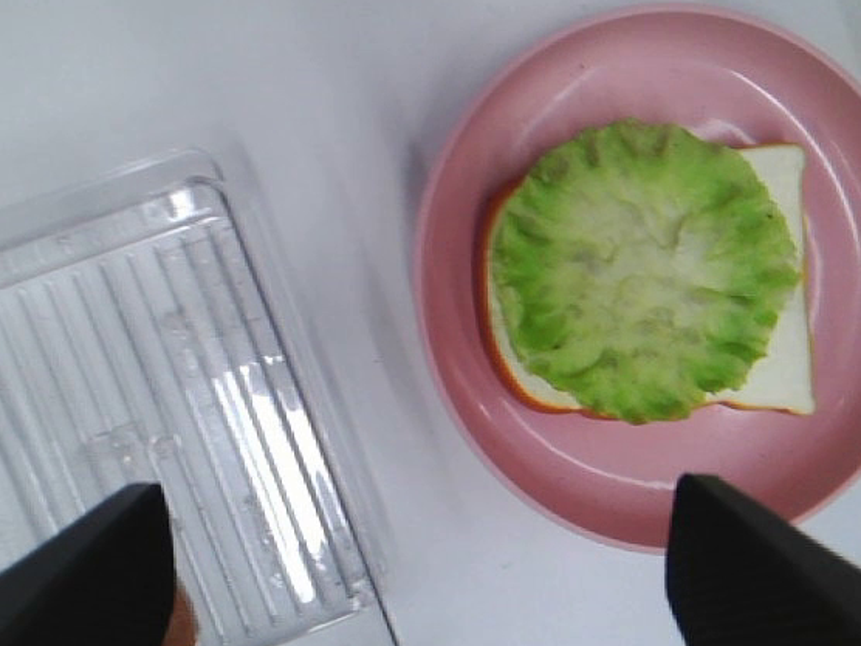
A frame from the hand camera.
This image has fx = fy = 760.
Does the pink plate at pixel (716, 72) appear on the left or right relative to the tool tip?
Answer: It's right for the pink plate at pixel (716, 72).
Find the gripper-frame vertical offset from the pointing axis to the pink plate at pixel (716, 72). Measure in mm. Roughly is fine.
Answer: 60 mm up.
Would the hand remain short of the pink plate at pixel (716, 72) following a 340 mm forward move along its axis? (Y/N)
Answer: N.
